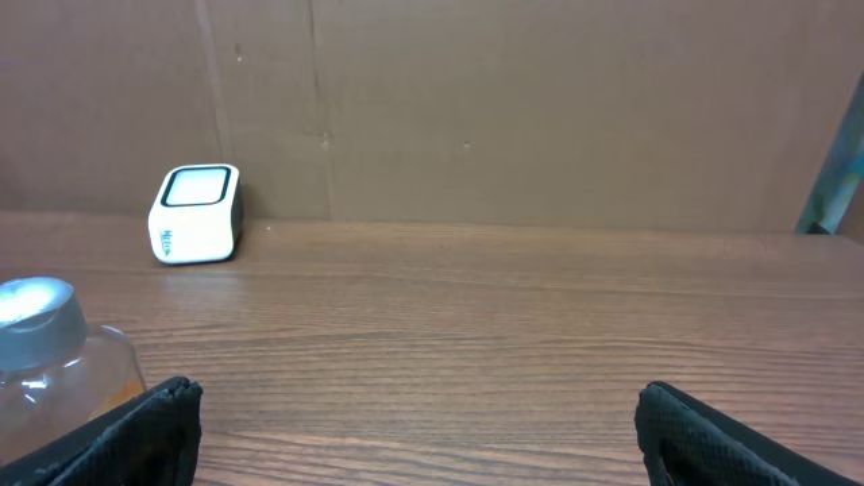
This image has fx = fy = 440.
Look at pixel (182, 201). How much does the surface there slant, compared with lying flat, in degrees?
16
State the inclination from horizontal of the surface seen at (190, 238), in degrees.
86
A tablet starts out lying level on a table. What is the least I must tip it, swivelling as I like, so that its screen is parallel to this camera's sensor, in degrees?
64
